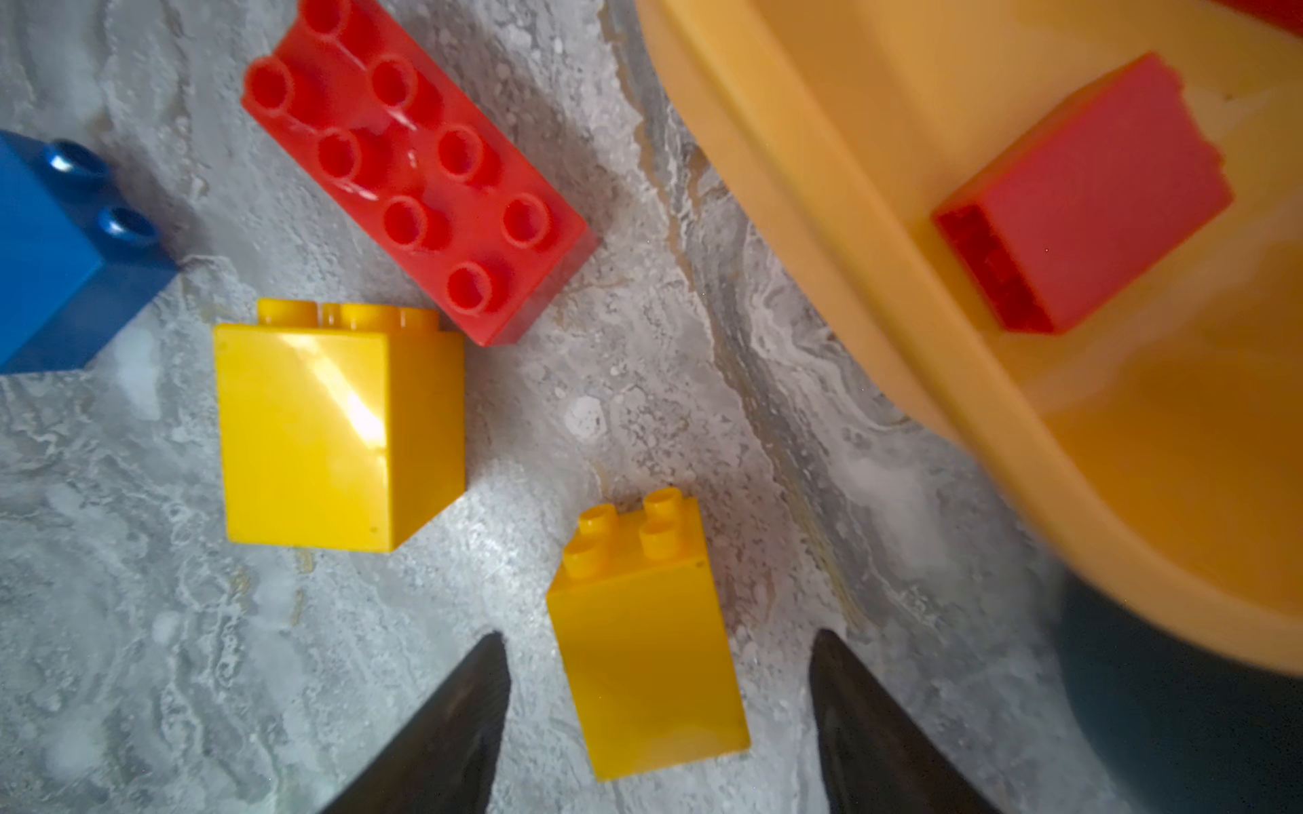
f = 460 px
(1) Estimate the small yellow studded plastic brick @ (631, 595)'s real width, not how big it looks in the image. Report lengths in meters. Leave out the unit.
Solution: 0.031
(2) From this vantage point, how far off is the small yellow studded plastic brick @ (631, 595) (meters)? Leave out the unit.
Solution: 0.086
